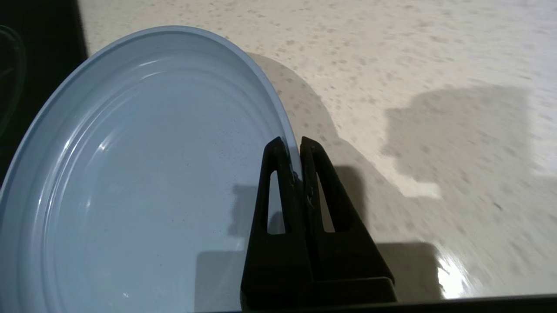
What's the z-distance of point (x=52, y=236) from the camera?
Roughly 181 millimeters
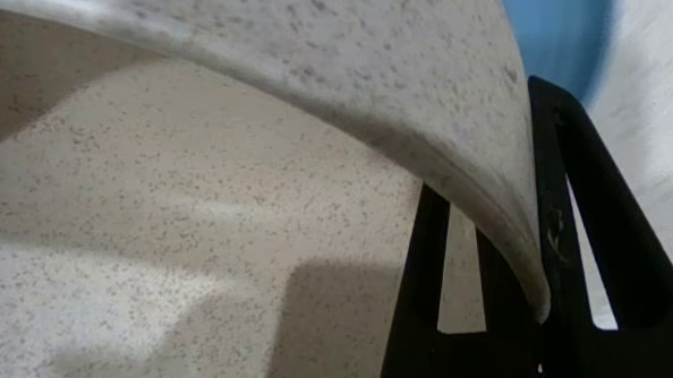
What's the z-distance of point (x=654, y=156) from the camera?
Roughly 216 millimeters
